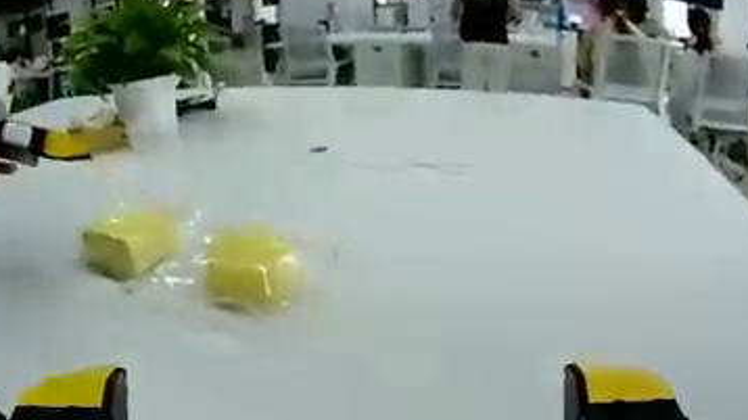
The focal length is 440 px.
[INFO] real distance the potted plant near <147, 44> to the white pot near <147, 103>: 0.13 m
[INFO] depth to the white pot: 0.87 m
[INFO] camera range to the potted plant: 0.83 m
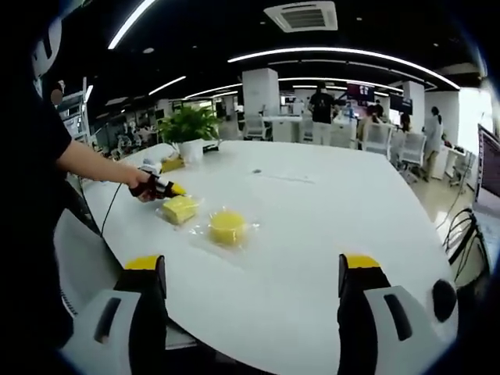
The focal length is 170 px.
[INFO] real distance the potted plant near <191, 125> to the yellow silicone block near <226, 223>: 0.67 m
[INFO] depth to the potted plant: 0.82 m
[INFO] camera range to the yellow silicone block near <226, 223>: 0.35 m
